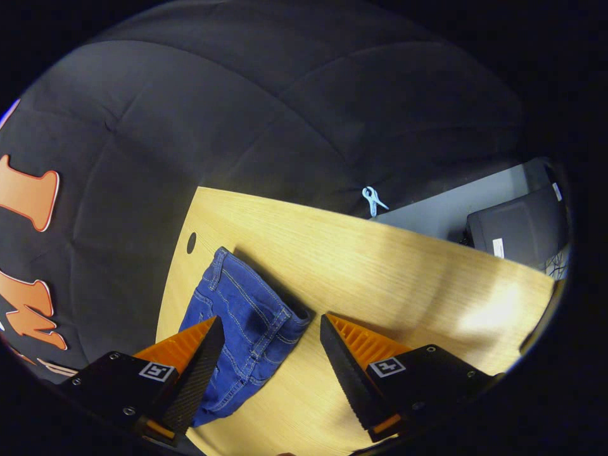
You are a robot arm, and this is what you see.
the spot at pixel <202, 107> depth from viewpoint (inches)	14.7
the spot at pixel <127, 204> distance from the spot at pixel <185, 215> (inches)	7.0
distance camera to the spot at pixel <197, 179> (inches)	19.9
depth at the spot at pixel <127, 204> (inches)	14.3
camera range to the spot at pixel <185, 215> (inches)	19.9
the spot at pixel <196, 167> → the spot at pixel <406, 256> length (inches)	21.9
